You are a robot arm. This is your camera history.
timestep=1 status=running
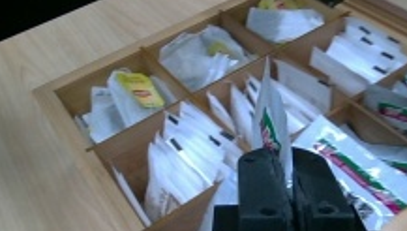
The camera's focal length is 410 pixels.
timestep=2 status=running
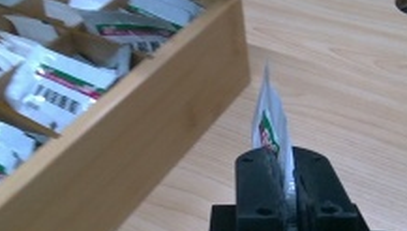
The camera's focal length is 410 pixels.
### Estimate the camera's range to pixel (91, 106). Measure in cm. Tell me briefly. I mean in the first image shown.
Depth: 29.7cm.

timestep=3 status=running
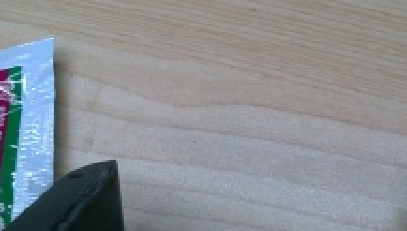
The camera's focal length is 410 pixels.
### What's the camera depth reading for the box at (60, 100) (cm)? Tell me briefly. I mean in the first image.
Roughly 27.6cm from the viewpoint.

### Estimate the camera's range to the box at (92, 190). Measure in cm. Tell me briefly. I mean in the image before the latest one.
Maybe 22.1cm.

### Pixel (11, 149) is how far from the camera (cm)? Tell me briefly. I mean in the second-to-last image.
Somewhere near 20.5cm.

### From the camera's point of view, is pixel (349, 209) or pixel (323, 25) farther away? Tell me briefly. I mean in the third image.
Pixel (323, 25), by depth.

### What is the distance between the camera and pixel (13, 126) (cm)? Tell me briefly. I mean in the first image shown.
Looks like 37.8cm.

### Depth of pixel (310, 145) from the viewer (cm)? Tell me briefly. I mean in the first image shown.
The camera is 21.7cm from pixel (310, 145).

